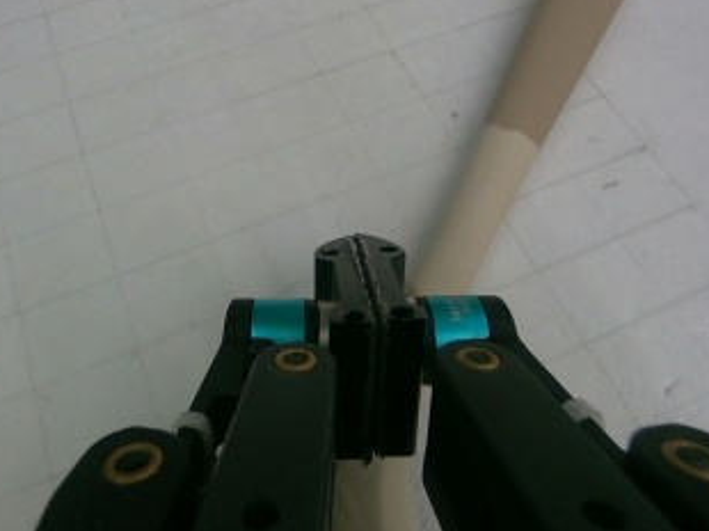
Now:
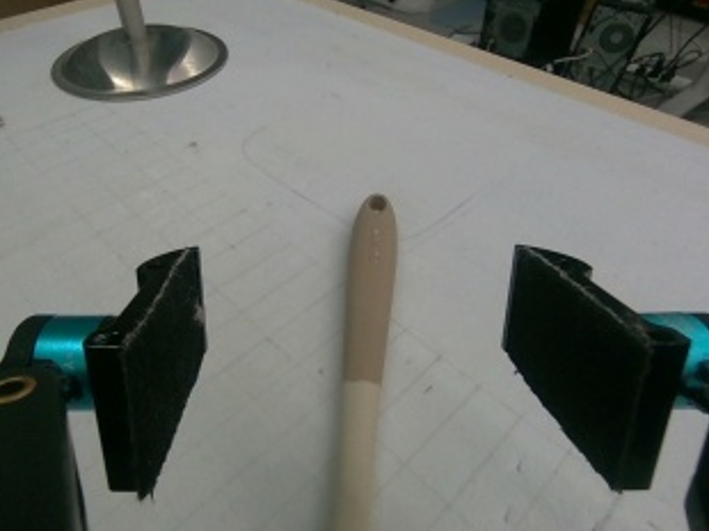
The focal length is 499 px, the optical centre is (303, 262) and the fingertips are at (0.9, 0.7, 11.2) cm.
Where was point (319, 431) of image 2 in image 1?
[427, 185]
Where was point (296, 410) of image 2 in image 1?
[403, 151]
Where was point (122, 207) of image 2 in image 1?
out of view
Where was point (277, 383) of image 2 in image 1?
[389, 111]
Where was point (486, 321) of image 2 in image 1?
out of view
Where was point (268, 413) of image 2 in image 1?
[365, 143]
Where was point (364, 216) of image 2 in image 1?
out of view
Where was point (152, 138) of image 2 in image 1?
out of view
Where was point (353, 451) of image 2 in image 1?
[467, 212]
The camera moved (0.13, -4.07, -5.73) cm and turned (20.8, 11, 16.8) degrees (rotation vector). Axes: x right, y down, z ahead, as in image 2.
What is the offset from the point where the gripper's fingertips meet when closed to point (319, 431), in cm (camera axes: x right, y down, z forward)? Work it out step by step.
Match in image 1: (427, 185)
Lens distortion: small
With the camera's turn undone = (427, 185) rotated by (-20.8, -11, -16.8) degrees = (329, 348)
Parallax in y = 348 - 431 = -83 px
Pixels from centre = 348 - 262 = 86 px
Depth = (focal length · move down - pixels from centre · move ahead) / parallax = (499 · (-4.07) - 86 · (-5.73)) / (-83) = (-2030.93 - (-492.78)) / (-83) = -1538.15 / (-83) = 18.5 cm
Right of the camera = (x - centre x) · depth / focal length = (319 - 303) · 18.5 / 499 = 0.6 cm
Down from the camera = (y - centre y) · depth / focal length = (431 - 262) · 18.5 / 499 = 6.3 cm
Offset = (right, down, depth) - fingertips = (0.6, 6.3, 18.5) - (0.9, 0.7, 11.2) = (-0.3, 5.6, 7.3) cm
Between the fingers? no
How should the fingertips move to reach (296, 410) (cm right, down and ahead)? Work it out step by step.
Match in image 1: (403, 151)
Lens distortion: small
With the camera's turn undone = (403, 151) rotated by (-20.8, -11, -16.8) degrees = (296, 323)
Parallax in y = 323 - 410 = -87 px
Pixels from centre = 323 - 262 = 61 px
Depth = (focal length · move down - pixels from centre · move ahead) / parallax = (499 · (-4.07) - 61 · (-5.73)) / (-87) = (-2030.93 - (-349.53)) / (-87) = -1681.4 / (-87) = 19.3 cm
Right of the camera = (x - centre x) · depth / focal length = (296 - 303) · 19.3 / 499 = -0.3 cm
Down from the camera = (y - centre y) · depth / focal length = (410 - 262) · 19.3 / 499 = 5.7 cm
Offset = (right, down, depth) - fingertips = (-0.3, 5.7, 19.3) - (0.9, 0.7, 11.2) = (-1.2, 5.0, 8.1) cm
Between the fingers? no
